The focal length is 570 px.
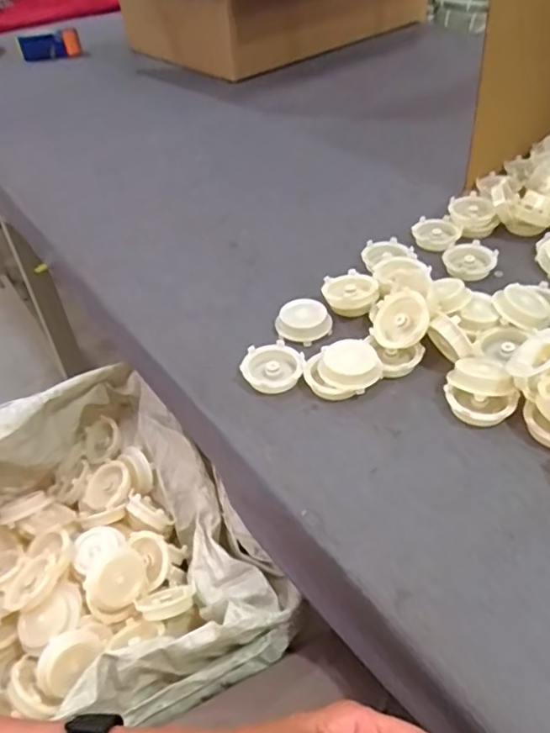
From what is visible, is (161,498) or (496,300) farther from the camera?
(161,498)

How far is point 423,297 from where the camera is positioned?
1.788ft

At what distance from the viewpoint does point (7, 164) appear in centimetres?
108.3

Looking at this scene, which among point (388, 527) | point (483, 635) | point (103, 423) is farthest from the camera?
point (103, 423)

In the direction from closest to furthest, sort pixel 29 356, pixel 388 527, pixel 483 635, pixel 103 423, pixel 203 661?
pixel 483 635 → pixel 388 527 → pixel 203 661 → pixel 103 423 → pixel 29 356

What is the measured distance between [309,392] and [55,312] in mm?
1345

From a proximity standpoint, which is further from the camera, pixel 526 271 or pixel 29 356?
pixel 29 356

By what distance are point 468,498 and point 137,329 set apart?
0.394 meters

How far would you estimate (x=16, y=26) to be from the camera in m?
1.826

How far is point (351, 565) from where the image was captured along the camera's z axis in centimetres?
40.6

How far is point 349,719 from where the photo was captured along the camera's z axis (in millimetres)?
296

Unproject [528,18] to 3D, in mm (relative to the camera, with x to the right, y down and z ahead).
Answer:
(308, -424, 693)

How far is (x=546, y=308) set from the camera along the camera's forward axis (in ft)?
1.808

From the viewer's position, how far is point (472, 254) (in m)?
0.666

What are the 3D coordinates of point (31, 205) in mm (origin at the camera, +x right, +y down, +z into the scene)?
(-487, -322, 1139)

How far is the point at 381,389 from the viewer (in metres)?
0.533

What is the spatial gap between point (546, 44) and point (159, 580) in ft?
2.654

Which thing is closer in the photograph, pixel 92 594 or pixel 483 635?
pixel 483 635

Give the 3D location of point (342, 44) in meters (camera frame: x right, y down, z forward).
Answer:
(0.157, -0.744, 1.316)

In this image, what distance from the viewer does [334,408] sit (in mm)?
518

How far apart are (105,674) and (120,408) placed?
1.099 ft

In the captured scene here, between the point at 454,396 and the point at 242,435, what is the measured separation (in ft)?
0.631

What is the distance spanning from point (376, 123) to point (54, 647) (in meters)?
0.958
